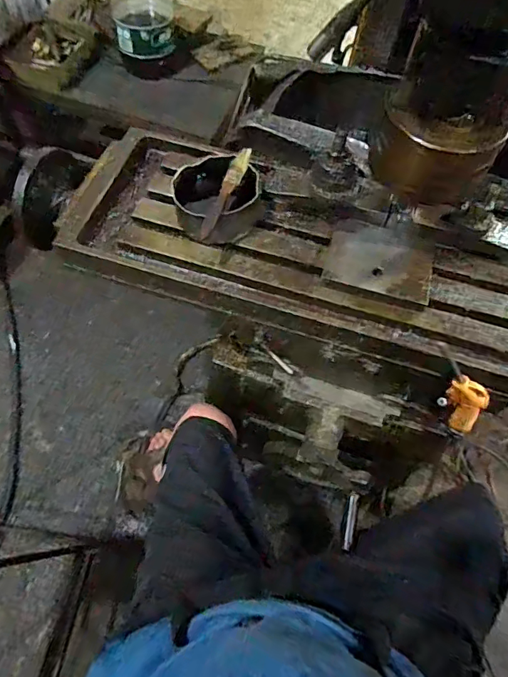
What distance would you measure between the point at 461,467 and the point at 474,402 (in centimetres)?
90.8

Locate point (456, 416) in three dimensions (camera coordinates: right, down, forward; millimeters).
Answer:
(261, 98, 608)

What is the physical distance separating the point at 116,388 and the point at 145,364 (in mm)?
116

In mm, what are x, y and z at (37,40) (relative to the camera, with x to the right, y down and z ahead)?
(-676, -933, 1374)

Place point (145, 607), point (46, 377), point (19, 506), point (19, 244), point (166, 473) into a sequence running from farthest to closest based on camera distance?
1. point (19, 244)
2. point (46, 377)
3. point (19, 506)
4. point (166, 473)
5. point (145, 607)

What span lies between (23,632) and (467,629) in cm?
105.3

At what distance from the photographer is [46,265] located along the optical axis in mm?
1579

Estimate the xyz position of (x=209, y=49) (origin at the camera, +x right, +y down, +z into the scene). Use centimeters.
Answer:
(-14.5, -94.1, 143.8)

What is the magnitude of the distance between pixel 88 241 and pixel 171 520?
1.293 ft

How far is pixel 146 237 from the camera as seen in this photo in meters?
0.611

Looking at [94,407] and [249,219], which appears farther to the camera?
[94,407]

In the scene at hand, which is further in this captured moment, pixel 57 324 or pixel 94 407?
pixel 57 324

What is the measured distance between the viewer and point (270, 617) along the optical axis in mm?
502

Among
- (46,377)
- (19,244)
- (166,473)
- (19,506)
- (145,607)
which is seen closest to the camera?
(145,607)

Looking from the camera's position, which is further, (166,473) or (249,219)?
(166,473)

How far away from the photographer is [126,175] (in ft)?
2.165

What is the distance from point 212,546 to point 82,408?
89.9cm

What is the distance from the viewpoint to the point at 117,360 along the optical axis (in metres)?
1.466

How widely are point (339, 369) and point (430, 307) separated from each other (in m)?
0.194

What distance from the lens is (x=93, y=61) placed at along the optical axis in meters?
1.415

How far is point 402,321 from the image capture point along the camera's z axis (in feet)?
1.864

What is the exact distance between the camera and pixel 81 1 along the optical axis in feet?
4.997

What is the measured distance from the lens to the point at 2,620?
3.760 ft
